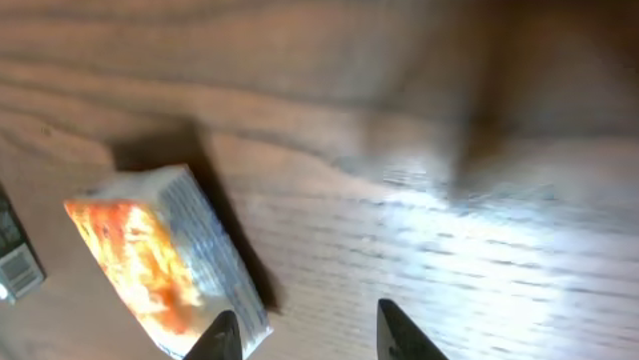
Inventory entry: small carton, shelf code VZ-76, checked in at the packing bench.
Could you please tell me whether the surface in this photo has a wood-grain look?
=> Yes, the surface has a brown wood-grain look.
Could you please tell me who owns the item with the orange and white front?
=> I'm sorry, but the photo can't show who owns it.
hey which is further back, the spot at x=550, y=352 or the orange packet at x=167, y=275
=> the orange packet at x=167, y=275
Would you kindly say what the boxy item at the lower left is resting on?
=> It is resting on a brown, wood-grained surface.
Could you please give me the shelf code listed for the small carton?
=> The shelf code is VZ-76.
